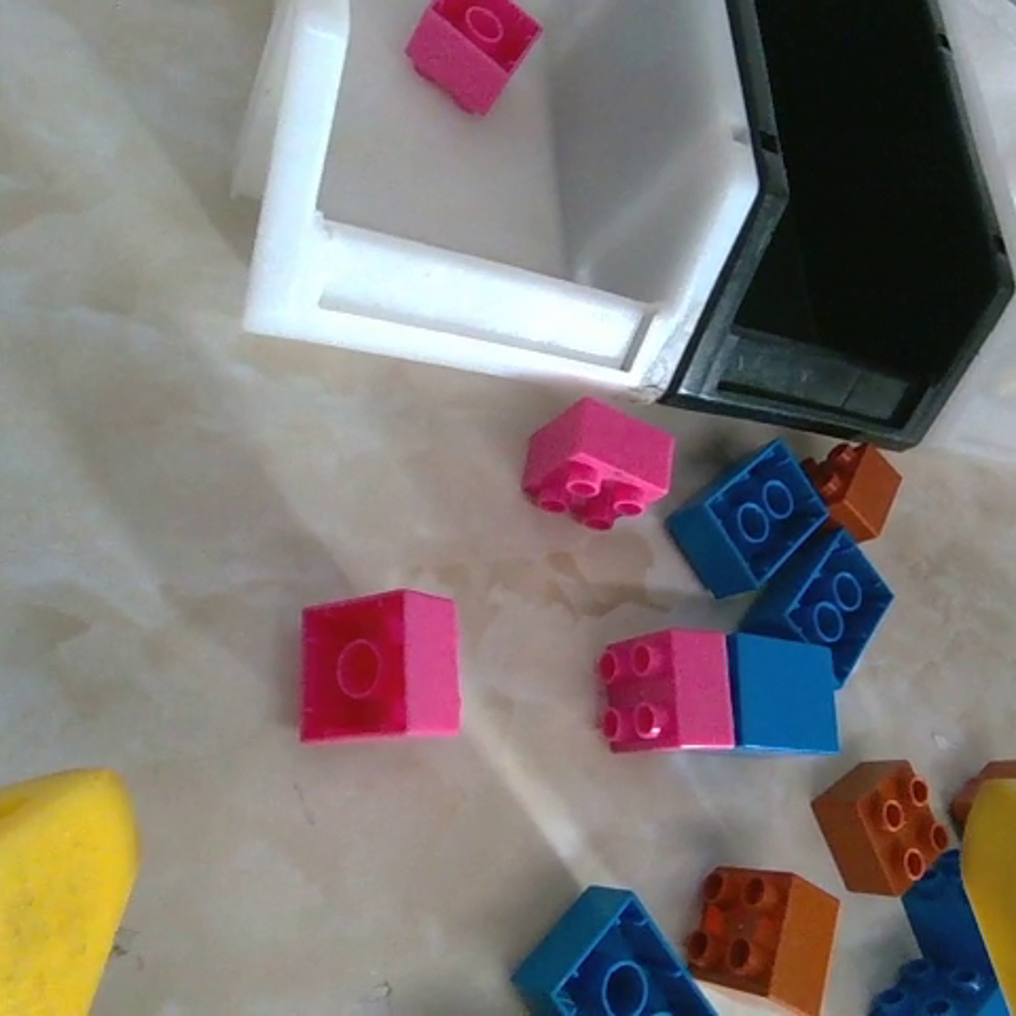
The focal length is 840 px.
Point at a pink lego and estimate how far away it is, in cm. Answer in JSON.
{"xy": [379, 655], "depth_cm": 18.5}
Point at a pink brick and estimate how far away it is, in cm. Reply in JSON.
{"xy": [602, 464], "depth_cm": 23.0}
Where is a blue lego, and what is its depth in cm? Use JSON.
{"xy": [606, 962], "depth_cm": 20.0}
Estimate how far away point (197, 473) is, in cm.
20.3
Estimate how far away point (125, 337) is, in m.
0.203
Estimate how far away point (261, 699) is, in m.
0.196
